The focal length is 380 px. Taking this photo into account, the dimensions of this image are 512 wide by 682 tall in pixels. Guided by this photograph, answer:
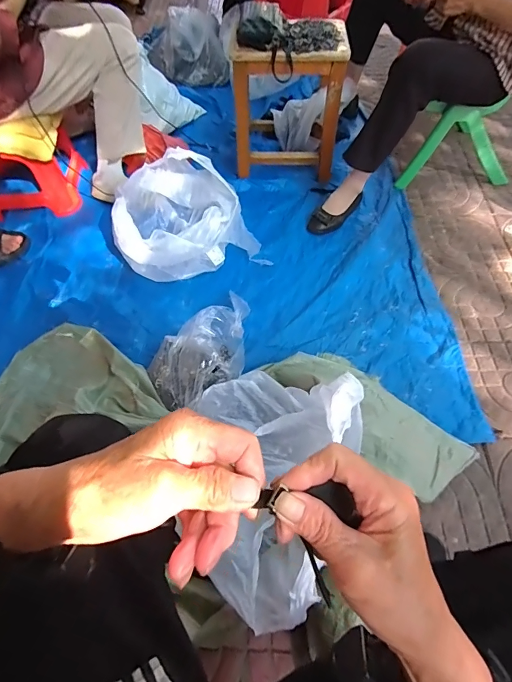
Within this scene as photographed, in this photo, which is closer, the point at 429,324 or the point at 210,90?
the point at 429,324

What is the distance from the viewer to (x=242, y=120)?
114.8 centimetres

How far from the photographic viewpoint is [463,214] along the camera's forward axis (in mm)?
1193

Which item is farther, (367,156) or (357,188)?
(357,188)

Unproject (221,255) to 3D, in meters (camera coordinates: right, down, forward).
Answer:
(-0.098, -0.246, 1.077)

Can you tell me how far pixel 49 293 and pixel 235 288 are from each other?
0.517m

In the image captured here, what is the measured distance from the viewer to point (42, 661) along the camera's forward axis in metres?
0.325

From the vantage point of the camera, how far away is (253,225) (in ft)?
3.896

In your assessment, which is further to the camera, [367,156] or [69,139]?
[69,139]

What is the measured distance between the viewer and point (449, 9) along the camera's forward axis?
0.947m

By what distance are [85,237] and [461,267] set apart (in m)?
1.128

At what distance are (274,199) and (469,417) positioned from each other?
88.1 cm

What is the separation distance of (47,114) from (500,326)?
4.424 feet

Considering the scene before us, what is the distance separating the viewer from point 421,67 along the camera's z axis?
0.886m

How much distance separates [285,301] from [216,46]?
117.4cm

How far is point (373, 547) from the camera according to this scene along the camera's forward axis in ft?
0.676

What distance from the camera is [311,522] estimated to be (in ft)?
0.692

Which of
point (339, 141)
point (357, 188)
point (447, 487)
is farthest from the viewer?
point (339, 141)

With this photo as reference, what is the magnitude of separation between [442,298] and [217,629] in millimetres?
924

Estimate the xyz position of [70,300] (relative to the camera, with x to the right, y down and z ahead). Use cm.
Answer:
(-51.5, -11.2, 104.4)

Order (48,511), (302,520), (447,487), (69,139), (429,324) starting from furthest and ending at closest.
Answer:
(69,139) → (429,324) → (447,487) → (302,520) → (48,511)

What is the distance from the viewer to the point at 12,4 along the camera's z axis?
0.789 metres

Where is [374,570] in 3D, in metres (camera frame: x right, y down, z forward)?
(0.062, 0.120, 0.196)
